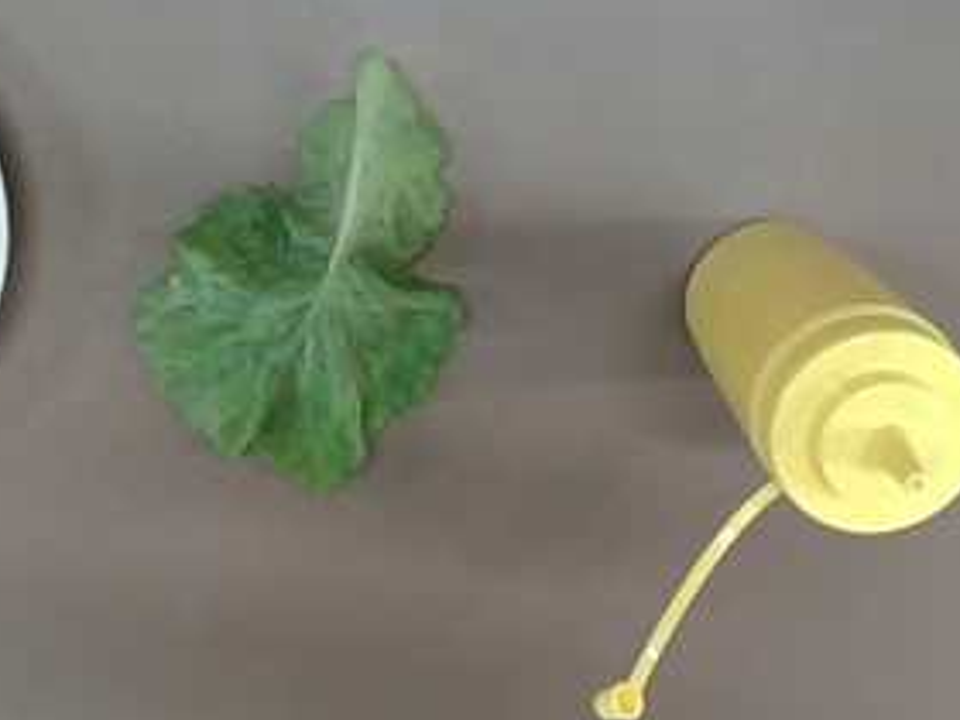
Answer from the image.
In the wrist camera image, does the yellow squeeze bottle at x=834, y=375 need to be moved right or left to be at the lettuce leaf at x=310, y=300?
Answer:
Left
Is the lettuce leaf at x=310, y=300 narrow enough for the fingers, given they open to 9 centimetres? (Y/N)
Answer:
N
